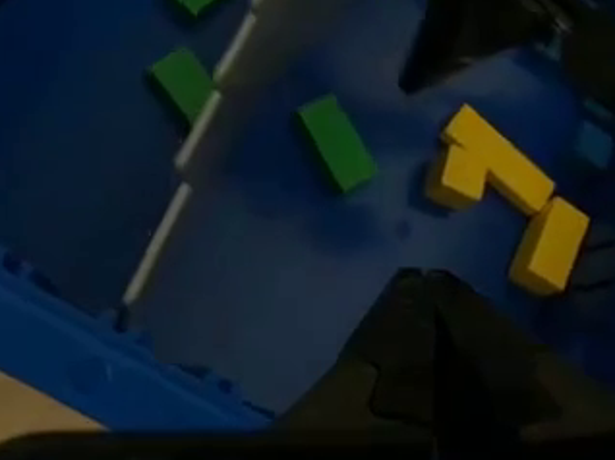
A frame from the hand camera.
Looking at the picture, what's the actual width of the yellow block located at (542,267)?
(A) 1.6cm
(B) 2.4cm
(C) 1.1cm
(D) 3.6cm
(D)

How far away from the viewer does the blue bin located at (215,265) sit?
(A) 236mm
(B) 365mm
(B)

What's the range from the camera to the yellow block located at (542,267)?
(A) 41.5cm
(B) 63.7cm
(A)

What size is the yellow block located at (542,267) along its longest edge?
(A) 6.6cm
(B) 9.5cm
(A)

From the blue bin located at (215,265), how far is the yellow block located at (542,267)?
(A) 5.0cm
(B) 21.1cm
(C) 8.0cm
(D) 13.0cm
(B)

